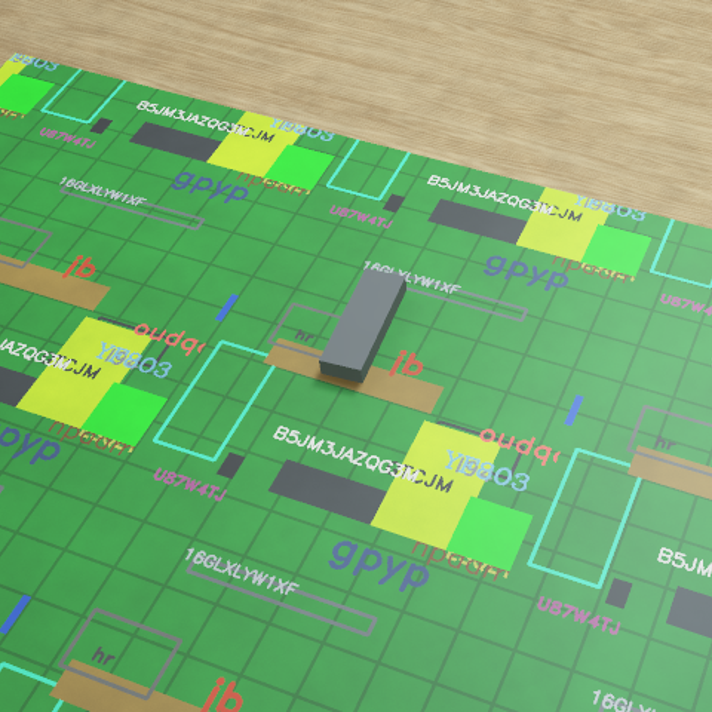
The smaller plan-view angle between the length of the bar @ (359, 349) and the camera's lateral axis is 69 degrees.
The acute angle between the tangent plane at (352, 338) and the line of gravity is 90 degrees.
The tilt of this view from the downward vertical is 40 degrees.
